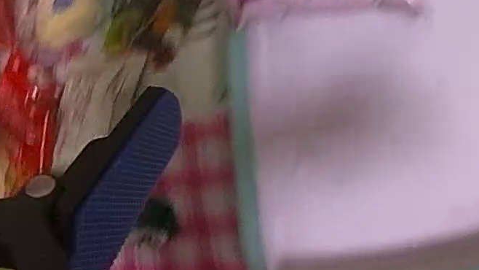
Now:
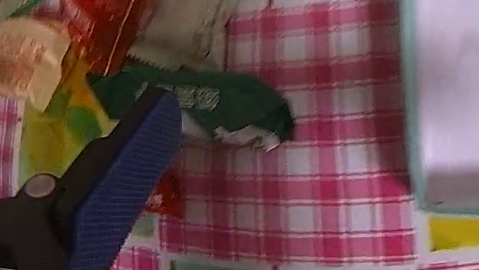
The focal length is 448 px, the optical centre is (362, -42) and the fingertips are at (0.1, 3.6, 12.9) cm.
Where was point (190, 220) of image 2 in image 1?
out of view
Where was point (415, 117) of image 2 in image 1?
[258, 219]
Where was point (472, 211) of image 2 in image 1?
out of view
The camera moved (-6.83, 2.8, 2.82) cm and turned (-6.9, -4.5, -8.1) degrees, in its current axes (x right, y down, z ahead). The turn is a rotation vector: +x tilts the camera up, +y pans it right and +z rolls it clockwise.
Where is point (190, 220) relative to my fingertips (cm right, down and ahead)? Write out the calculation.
Match in image 1: out of view, so can't triangulate
Estimated depth ≈ 17.1 cm
Right of the camera ≈ -8.0 cm
Down from the camera ≈ 12.1 cm
Offset = (right, down, depth) - fingertips = (-8.0, 12.1, 17.1) - (0.1, 3.6, 12.9) = (-8.1, 8.5, 4.2) cm
Between the fingers? no
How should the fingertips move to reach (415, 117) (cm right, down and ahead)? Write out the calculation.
Match in image 1: (258, 219)
Lens distortion: too large to triangulate
Estimated depth ≈ 15.7 cm
Right of the camera ≈ 2.0 cm
Down from the camera ≈ 5.8 cm
Offset = (right, down, depth) - fingertips = (2.0, 5.8, 15.7) - (0.1, 3.6, 12.9) = (1.9, 2.2, 2.8) cm
Between the fingers? no
